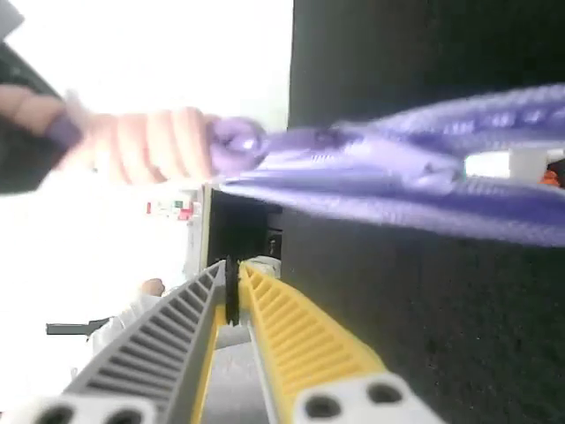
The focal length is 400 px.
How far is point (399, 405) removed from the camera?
70 mm

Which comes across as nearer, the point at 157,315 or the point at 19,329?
the point at 157,315

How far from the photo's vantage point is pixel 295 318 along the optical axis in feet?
0.337

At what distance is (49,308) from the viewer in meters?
1.668

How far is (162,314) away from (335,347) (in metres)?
0.043

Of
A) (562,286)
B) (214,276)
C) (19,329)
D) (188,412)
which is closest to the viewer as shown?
(188,412)

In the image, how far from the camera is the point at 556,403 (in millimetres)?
180

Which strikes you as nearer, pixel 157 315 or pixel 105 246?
pixel 157 315

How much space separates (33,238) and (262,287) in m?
1.834

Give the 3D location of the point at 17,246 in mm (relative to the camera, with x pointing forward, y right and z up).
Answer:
(1652, -1052, -162)

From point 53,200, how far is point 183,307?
1.808 m

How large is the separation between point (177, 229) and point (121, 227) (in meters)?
0.235

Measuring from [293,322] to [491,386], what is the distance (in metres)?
0.174

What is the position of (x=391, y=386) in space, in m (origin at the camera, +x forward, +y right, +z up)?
(0.074, 0.022, -0.033)

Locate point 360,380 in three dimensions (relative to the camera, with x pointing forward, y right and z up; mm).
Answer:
(75, 16, -32)

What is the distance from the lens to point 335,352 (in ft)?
0.290

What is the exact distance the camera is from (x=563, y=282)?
7.19 inches

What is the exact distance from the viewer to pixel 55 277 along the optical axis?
167.6 centimetres

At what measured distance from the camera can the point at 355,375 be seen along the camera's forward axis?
80mm

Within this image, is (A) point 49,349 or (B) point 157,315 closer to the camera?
(B) point 157,315

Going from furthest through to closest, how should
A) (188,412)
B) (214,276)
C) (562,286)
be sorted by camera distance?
(562,286) > (214,276) > (188,412)

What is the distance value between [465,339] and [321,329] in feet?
0.589

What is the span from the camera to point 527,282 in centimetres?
20.1
